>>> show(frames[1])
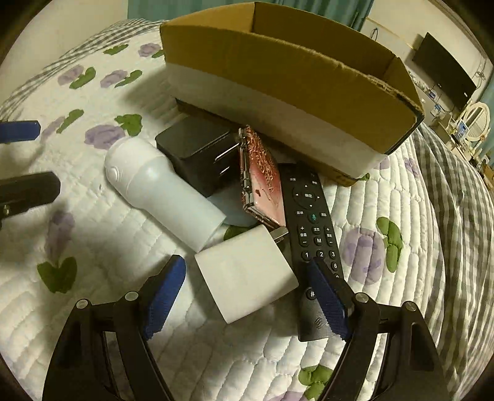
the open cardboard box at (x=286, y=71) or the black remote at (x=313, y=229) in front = open cardboard box
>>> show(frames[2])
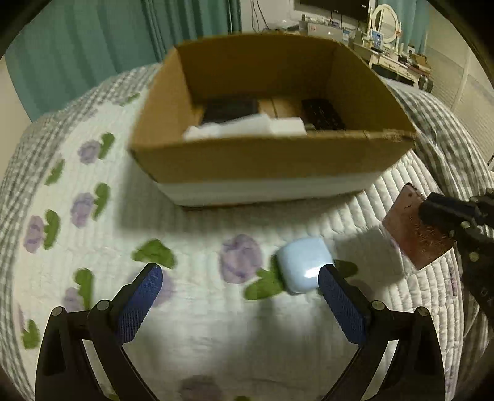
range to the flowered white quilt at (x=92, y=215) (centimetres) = 17
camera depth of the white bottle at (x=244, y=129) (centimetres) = 17
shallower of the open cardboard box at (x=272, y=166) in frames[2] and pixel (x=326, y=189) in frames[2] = open cardboard box at (x=272, y=166) in frames[2]
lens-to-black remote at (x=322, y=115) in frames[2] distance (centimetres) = 21
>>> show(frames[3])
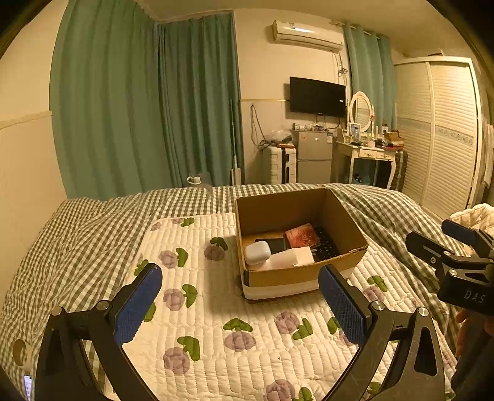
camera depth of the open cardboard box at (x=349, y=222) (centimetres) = 32
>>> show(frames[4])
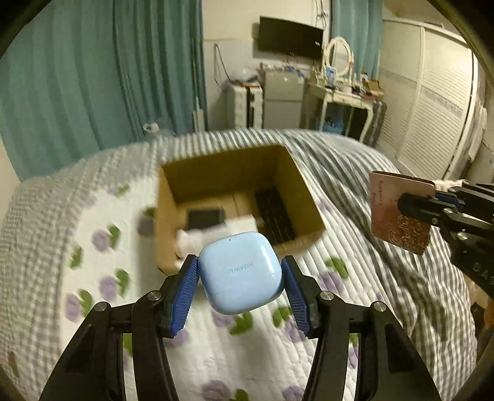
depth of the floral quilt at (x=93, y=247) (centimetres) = 27
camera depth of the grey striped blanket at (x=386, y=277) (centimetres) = 24
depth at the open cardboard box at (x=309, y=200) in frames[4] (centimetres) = 26
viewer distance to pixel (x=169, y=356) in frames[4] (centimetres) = 19
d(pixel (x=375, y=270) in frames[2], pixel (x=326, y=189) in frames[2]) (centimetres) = 10
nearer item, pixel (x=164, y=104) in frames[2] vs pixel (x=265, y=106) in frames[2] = pixel (x=164, y=104) in frames[2]
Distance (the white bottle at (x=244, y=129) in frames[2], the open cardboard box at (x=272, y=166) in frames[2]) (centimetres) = 7
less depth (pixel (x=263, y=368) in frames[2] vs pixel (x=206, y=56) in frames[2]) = pixel (x=263, y=368) in frames[2]
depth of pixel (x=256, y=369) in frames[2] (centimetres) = 11
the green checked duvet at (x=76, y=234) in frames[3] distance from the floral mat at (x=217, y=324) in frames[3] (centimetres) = 42
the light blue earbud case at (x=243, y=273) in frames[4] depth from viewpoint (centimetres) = 10
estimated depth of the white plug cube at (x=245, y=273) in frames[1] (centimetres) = 11
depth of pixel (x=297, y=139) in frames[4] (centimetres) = 52
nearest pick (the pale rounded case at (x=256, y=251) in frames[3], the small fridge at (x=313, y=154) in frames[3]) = pale rounded case
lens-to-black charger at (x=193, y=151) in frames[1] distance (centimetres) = 11
